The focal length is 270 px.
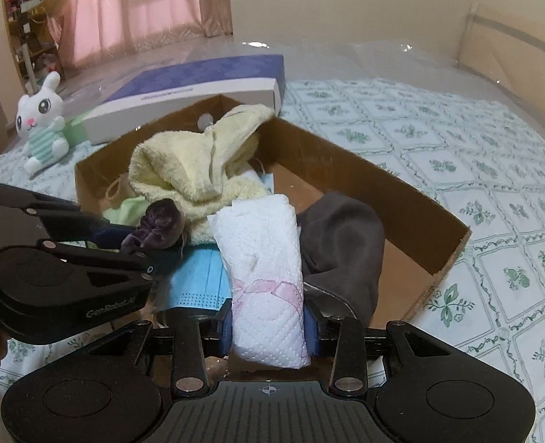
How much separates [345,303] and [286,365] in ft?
0.142

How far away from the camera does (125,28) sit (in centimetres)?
134.5

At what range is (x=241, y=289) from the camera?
0.130 metres

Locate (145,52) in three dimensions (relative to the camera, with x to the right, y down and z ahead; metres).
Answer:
(-0.850, -1.173, 1.444)

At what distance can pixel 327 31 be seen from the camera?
1002 mm

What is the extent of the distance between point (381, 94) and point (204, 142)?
1.393 feet

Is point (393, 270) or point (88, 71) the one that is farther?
point (88, 71)

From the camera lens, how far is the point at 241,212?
0.158 metres

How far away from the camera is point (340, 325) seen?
0.090 meters

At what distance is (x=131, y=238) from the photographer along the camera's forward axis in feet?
0.563

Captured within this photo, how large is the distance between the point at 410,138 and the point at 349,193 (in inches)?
7.70

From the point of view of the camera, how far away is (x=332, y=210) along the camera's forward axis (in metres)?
0.183

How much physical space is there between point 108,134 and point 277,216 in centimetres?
42.1

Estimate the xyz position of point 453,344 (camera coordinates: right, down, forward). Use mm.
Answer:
(138, 90, 156)

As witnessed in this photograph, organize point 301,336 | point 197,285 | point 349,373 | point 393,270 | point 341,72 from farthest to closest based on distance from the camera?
point 341,72 > point 393,270 > point 197,285 > point 301,336 > point 349,373

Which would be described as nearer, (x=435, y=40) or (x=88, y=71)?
(x=435, y=40)

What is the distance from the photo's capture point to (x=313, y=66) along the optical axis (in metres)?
0.649

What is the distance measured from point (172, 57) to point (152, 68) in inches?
3.66

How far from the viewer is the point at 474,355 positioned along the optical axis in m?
0.146

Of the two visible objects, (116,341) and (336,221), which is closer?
(116,341)

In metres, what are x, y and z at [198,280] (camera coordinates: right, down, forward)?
(-0.051, 0.040, 0.179)

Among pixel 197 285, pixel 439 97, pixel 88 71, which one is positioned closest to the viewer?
pixel 197 285

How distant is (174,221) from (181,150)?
57mm
